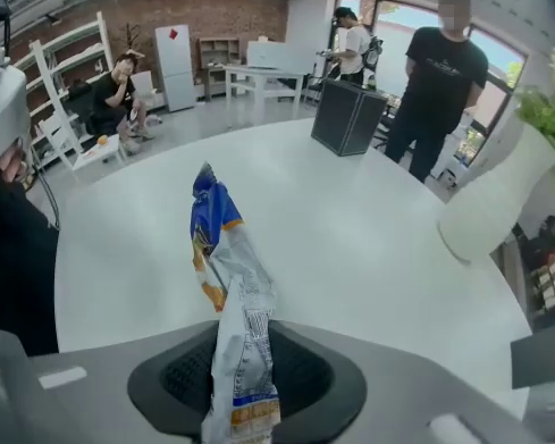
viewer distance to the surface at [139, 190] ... 0.19 m
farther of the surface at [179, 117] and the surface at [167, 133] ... The surface at [179, 117]
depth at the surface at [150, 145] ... 1.70 m
